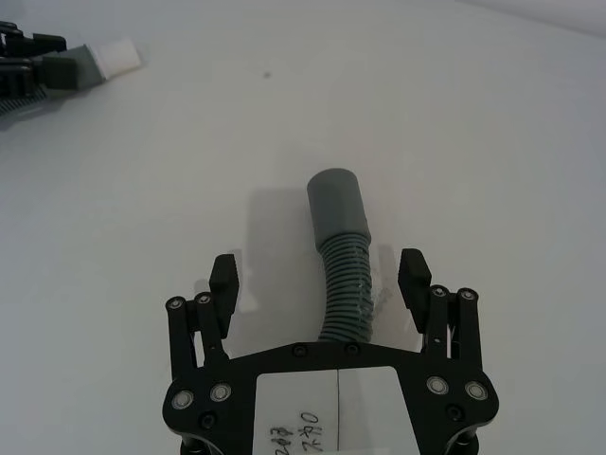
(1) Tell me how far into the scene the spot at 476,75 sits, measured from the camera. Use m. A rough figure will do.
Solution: ~0.25 metres.
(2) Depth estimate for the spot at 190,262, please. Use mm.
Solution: ~189 millimetres.
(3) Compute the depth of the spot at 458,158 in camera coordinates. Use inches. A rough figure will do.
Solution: ~9 inches.
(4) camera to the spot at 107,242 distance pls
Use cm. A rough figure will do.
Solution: ~19 centimetres.
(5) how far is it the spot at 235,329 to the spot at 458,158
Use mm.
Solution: ~158 millimetres.
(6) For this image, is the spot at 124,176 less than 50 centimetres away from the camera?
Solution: Yes.
